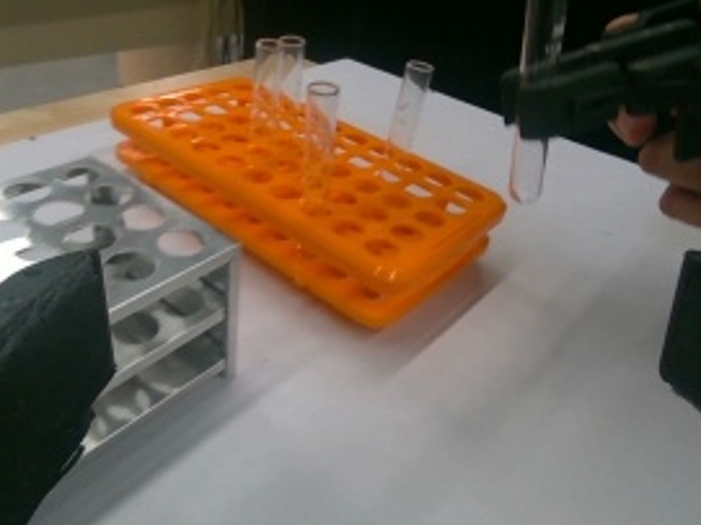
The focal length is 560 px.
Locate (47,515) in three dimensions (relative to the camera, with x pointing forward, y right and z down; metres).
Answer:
(0.197, -0.109, 0.091)

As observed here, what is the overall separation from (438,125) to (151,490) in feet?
1.426

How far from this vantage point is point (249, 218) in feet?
1.071

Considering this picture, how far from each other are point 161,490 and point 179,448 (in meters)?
0.019

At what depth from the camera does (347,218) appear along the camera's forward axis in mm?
297

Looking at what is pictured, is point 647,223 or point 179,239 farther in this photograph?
point 647,223

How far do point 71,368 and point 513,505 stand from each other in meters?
0.206

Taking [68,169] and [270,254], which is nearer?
[68,169]

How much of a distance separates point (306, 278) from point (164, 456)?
115mm

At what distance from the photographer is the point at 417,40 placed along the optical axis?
4.245 ft

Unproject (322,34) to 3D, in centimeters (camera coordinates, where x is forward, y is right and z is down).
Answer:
(146.9, -7.6, -59.9)

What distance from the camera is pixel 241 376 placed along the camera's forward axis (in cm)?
26.4

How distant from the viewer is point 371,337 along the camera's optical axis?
29.9 centimetres

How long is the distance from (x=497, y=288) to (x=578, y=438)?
11.0 cm

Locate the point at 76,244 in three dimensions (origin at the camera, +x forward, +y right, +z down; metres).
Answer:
(0.206, -0.103, -0.007)

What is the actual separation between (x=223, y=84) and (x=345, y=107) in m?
0.158

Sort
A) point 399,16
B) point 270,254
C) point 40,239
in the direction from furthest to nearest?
1. point 399,16
2. point 270,254
3. point 40,239

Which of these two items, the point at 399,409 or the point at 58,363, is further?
the point at 399,409

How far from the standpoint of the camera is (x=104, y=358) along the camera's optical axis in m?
0.084

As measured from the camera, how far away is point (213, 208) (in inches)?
13.21

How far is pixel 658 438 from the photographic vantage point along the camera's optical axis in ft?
0.891

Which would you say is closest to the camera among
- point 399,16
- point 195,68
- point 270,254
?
point 270,254

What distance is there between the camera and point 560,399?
283 millimetres
